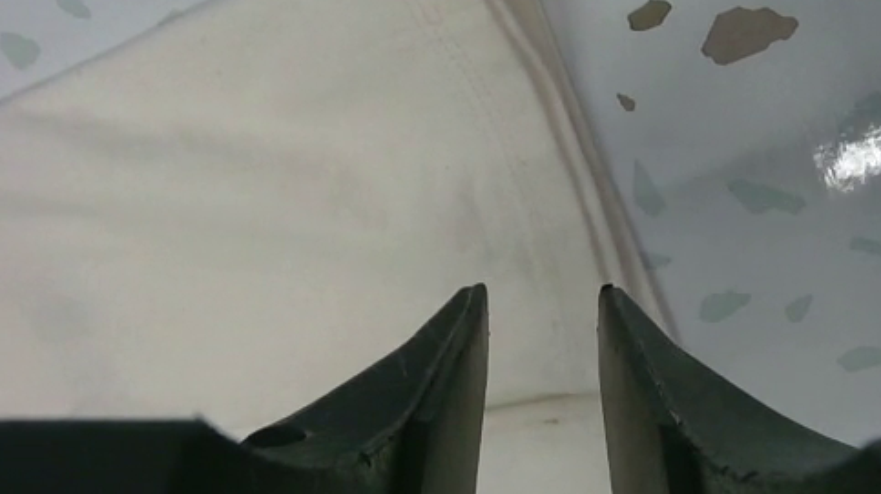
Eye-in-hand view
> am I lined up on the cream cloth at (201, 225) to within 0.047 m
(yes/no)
No.
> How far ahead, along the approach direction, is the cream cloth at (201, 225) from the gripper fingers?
0.058 m.
